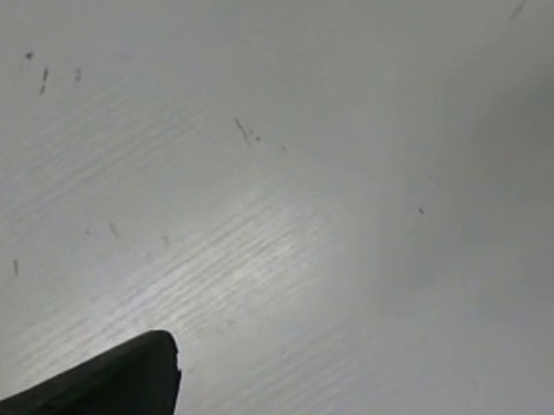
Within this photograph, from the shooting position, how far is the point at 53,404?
110 mm

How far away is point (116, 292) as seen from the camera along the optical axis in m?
0.341

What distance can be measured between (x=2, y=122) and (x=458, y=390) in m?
0.223

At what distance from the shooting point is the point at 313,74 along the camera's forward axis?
1.035 ft

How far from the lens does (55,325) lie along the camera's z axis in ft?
1.142

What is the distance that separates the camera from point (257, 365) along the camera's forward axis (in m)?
0.331

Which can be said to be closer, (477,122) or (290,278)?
(477,122)

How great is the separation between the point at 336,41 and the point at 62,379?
8.62 inches

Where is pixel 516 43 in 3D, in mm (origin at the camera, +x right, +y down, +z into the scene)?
(96, -66, 297)

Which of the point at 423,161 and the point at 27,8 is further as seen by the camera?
the point at 27,8

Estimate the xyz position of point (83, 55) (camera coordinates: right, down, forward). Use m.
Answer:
(-0.077, -0.062, 0.335)

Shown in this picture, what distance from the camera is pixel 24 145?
0.343 metres

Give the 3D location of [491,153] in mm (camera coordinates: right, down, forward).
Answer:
(88, -22, 303)

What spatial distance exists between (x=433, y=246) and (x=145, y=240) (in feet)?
0.399

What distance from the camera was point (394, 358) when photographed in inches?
12.54

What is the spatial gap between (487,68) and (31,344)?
228 mm

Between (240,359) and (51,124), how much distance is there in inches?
4.97

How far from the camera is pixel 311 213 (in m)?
0.320

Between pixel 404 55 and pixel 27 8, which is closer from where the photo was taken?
pixel 404 55

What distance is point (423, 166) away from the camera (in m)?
0.309

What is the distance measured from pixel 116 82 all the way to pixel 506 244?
175 millimetres
